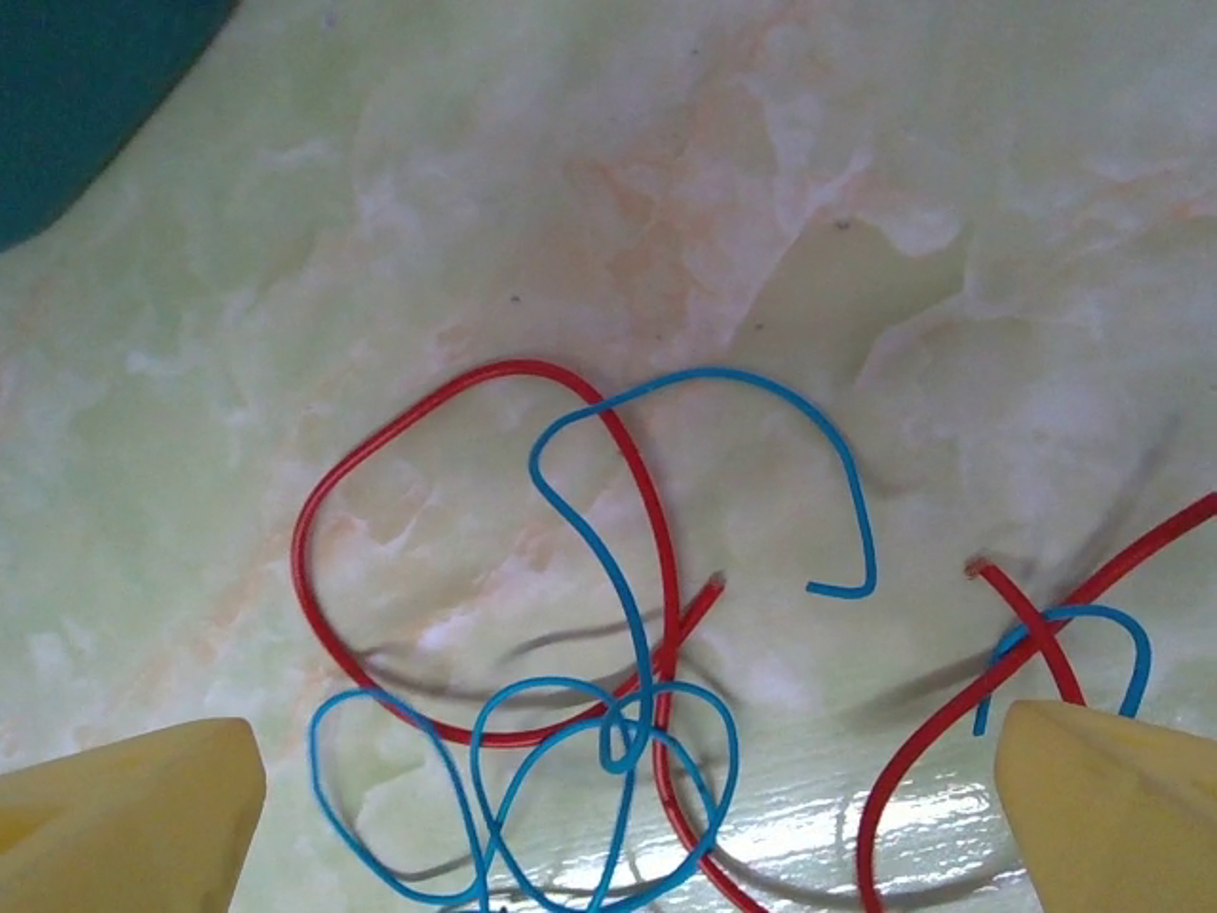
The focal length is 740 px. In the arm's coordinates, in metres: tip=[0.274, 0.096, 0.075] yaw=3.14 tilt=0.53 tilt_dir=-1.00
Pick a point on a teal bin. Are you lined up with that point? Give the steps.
Teal bin: at (90, 67)
Where the gripper would land: (718, 632)
Offset right in the image ≈ -0.130 m
Offset up in the image ≈ 0.127 m
Image right, in the arm's axes = (cos(yaw), sin(yaw)) = (cos(3.14), sin(3.14)) = (-1.000, 0.002)
Image up, in the arm's axes = (-sin(yaw), cos(yaw)) = (-0.002, -1.000)
Move = offset right × image right + offset up × image up = -0.130 × (-1.000, 0.002) + 0.127 × (-0.002, -1.000) = (0.130, -0.127) m
New position = tip + move = (0.274, 0.096) + (0.130, -0.127) = (0.404, -0.031) m
Length of the move = √(0.130² + (-0.127)²) = 0.182 m
Lined up (within 0.02 m)? 0.182 ≥ 0.02, so no
